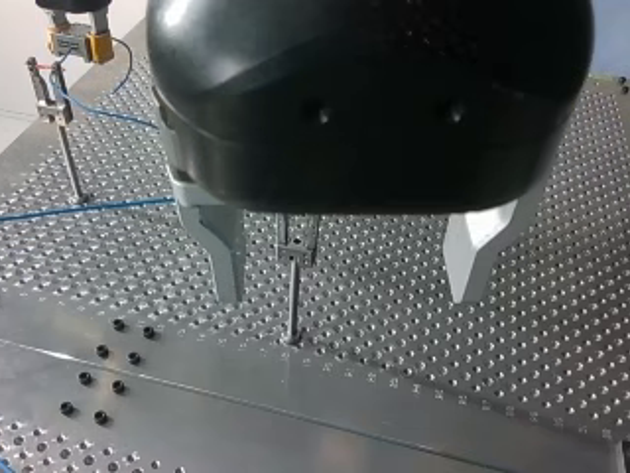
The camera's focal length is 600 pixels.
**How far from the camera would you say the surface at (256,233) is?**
658 mm.

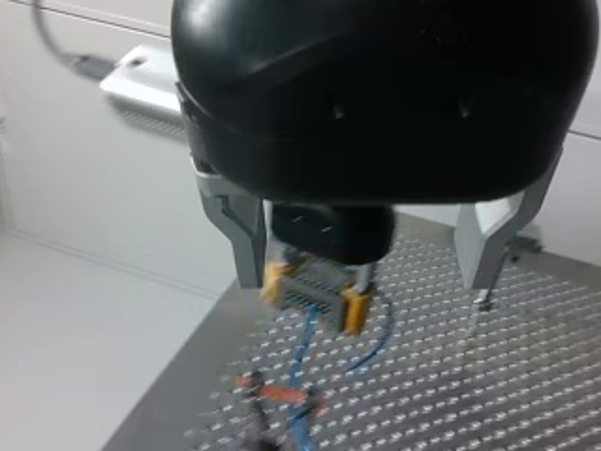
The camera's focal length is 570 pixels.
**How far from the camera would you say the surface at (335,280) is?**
342 mm.

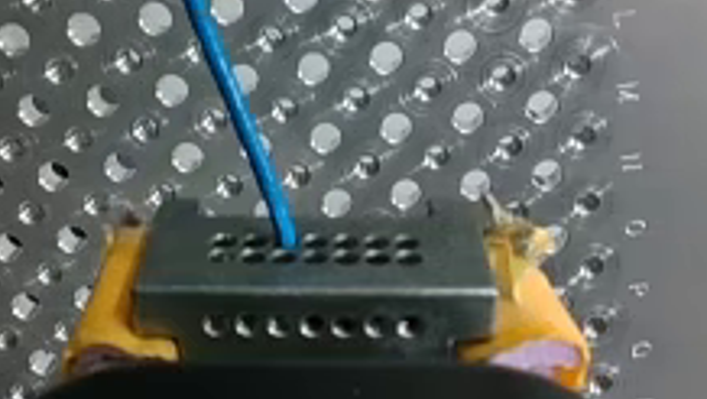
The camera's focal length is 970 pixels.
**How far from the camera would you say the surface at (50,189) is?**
281 mm.

